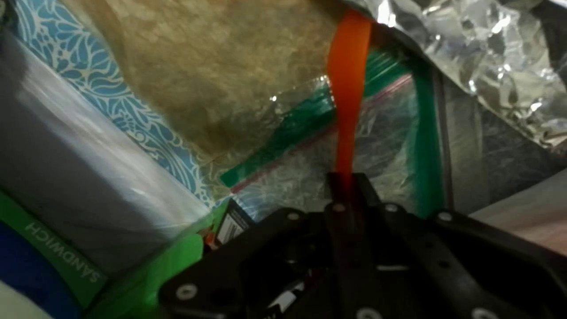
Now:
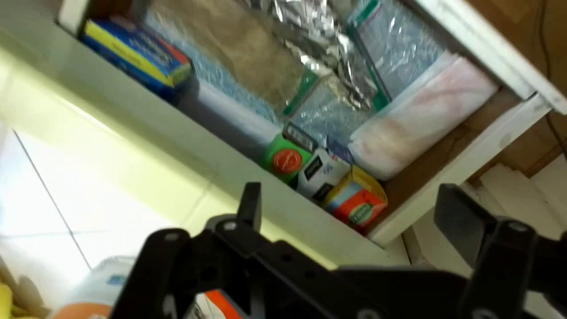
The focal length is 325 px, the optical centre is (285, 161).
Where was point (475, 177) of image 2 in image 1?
hidden
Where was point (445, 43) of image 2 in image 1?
out of view
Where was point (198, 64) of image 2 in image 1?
[29, 10]
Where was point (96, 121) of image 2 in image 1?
out of view
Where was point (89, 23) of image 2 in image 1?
out of view
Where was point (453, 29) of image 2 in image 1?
out of view
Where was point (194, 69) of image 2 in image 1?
[17, 21]
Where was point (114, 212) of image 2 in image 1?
out of view
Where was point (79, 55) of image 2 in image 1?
out of view
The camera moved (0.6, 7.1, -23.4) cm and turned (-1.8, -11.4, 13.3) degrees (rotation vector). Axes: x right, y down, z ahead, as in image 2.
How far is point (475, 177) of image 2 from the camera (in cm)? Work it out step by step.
Match in image 1: hidden, so can't triangulate
Depth by eye ≈ 115.7 cm
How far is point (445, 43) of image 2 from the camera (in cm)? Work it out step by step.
Match in image 1: out of view, so can't triangulate
Depth by eye ≈ 36.5 cm
